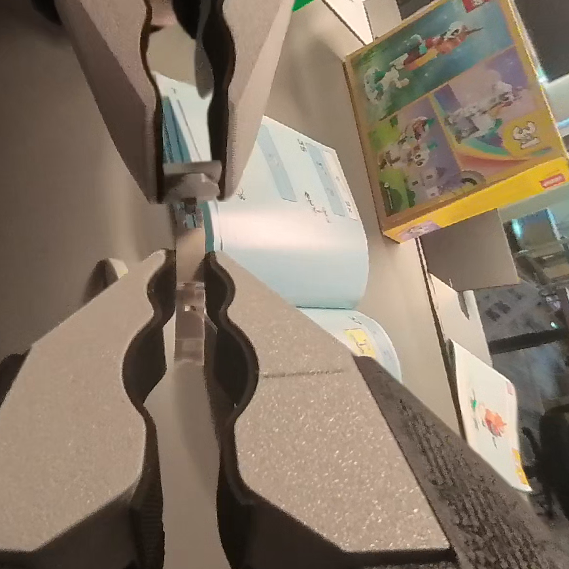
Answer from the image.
[request] Camera distance of the spot at pixel column 445, row 22, in mm?
[reply] The distance between the camera and the spot at pixel column 445, row 22 comes out to 504 mm.
[request] Could you estimate how far the lego box @ column 456, row 110 is from the camera, in mm?
[reply] In this image, the depth of the lego box @ column 456, row 110 is roughly 478 mm.
[request] So is the open instruction booklet @ column 293, row 218 further from the camera than 500 mm, would you say? Reply YES or NO.
[reply] NO
[request] Work out how far the spot at pixel column 203, row 484 is from the camera's viewpoint. Use mm.
[reply] The spot at pixel column 203, row 484 sits 214 mm from the camera.
[request] Depth ordering question: the spot at pixel column 323, row 149 in front of the spot at pixel column 484, row 67 relative to the camera? Reply YES or NO.
[reply] YES
[request] the depth at the spot at pixel column 247, row 375, in mm?
[reply] The distance between the camera and the spot at pixel column 247, row 375 comes out to 94 mm.
[request] Measure the straight-line distance from the lego box @ column 456, row 110 to the spot at pixel column 445, row 22. Use mm.
[reply] As the crow flies, the lego box @ column 456, row 110 to the spot at pixel column 445, row 22 is 88 mm.
[request] Is it the spot at pixel column 484, row 8 or the spot at pixel column 110, row 552 that's farther from the camera?
[reply] In this photo, of the spot at pixel column 484, row 8 and the spot at pixel column 110, row 552, the more distant one is the spot at pixel column 484, row 8.
